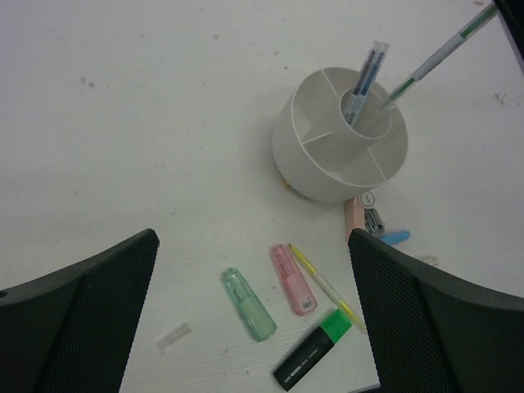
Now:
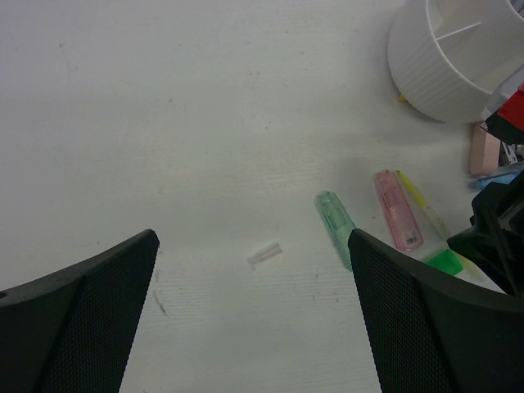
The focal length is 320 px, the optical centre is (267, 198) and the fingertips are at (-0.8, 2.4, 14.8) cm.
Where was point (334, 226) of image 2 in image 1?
[239, 299]
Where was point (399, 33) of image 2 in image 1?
[278, 136]
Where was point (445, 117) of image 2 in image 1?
[321, 198]
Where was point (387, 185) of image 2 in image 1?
[282, 257]
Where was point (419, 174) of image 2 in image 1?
[307, 246]
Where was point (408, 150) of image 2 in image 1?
[296, 226]
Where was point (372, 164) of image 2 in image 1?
[268, 240]
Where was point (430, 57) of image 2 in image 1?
[300, 156]
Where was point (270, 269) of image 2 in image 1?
[179, 351]
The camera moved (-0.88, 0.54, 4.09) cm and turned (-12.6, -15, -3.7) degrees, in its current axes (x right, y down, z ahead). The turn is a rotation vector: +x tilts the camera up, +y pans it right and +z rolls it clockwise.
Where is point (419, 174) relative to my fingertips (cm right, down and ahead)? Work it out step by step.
In image 1: (307, 246)
Lens distortion: small
Corrected for the turn = (307, 246) rotated by (12.6, 15, 3.7) degrees = (395, 181)
Parallax in x = 395 - 419 = -24 px
Pixels from centre = 395 - 267 = 128 px
Depth = (focal length * move right - pixels from centre * move ahead) / parallax = (320 * (-0.88) - 128 * 4.09) / (-24) = (-281.6 - 523.52) / (-24) = -805.12 / (-24) = 33.5 cm
Right of the camera: about 16.1 cm
Down from the camera: about -2.6 cm
From the fingertips = (right, down, depth) - fingertips = (16.1, -2.6, 33.5) - (-0.8, 2.4, 14.8) = (16.9, -5.0, 18.7) cm
Between the fingers? no
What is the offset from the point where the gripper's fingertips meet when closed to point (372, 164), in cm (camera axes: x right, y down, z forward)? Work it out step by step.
In image 1: (268, 240)
Lens distortion: small
Corrected for the turn = (268, 240) rotated by (12.6, 15, 3.7) degrees = (353, 172)
Parallax in x = 353 - 372 = -19 px
Pixels from centre = 353 - 267 = 86 px
Depth = (focal length * move right - pixels from centre * move ahead) / parallax = (320 * (-0.88) - 86 * 4.09) / (-19) = (-281.6 - 351.74) / (-19) = -633.34 / (-19) = 33.3 cm
Right of the camera = (x - centre x) * depth / focal length = (372 - 267) * 33.3 / 320 = 10.9 cm
Down from the camera = (y - centre y) * depth / focal length = (164 - 198) * 33.3 / 320 = -3.5 cm
From the fingertips = (right, down, depth) - fingertips = (10.9, -3.5, 33.3) - (-0.8, 2.4, 14.8) = (11.7, -5.9, 18.5) cm
Between the fingers? no
